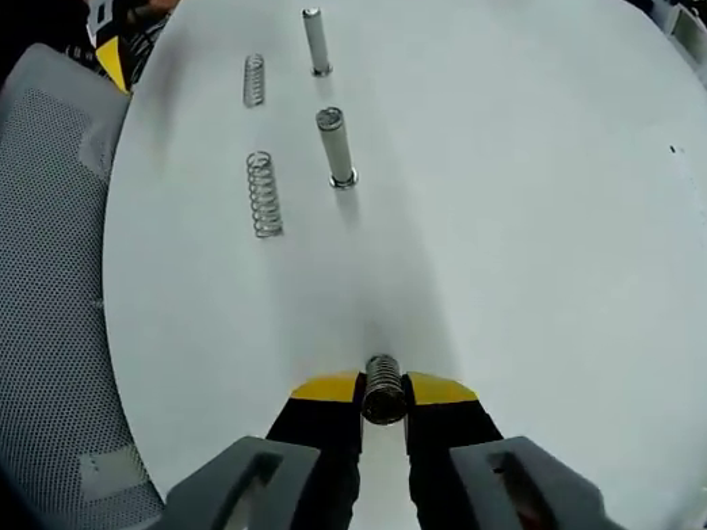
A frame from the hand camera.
1. Please give distance of the point at x=348, y=283 from the point at x=255, y=38. Report lengths in inches. Digits only.
10.7
2. Which has more distance from the camera: the point at x=202, y=430 or the point at x=271, y=29?
point at x=271, y=29
3. how far is the point at x=202, y=430 from the point at x=282, y=144 in real life
Report lengths in inches. Digits only.
7.4
4. Range to the point at x=300, y=117 in inches? Digits only.
7.2
5. How far is the point at x=282, y=144 from me, looking through this camera in inches? Digits only.
7.0
